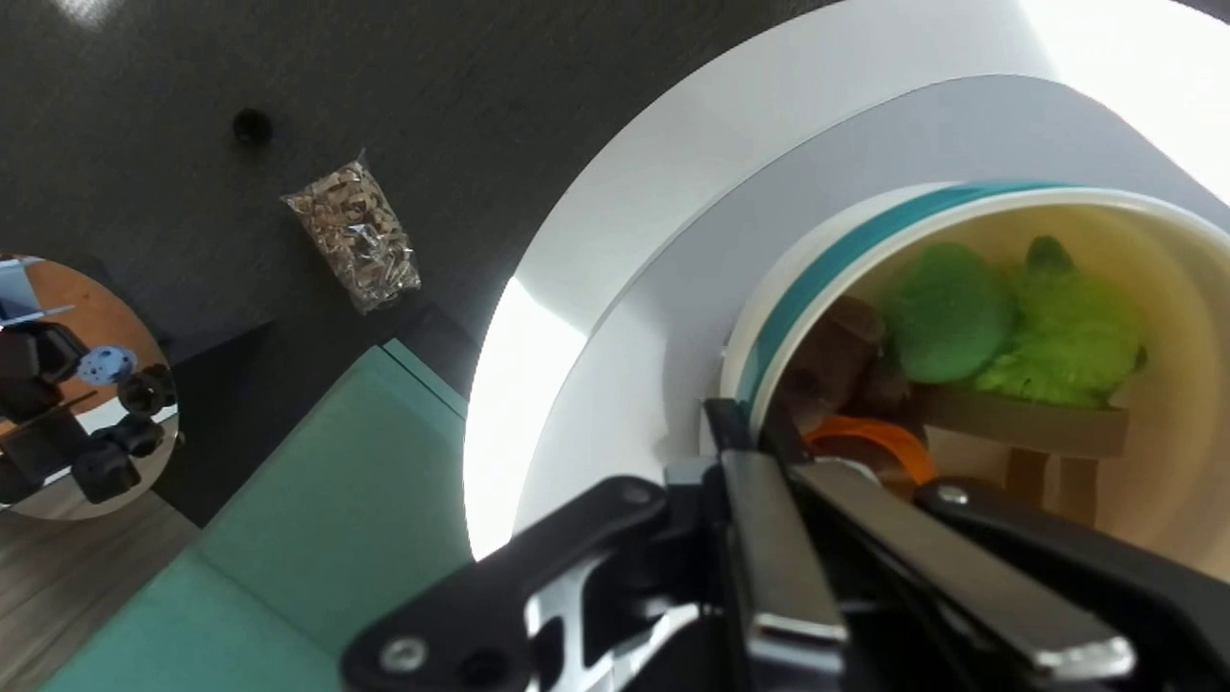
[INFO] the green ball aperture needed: 3.1 cm
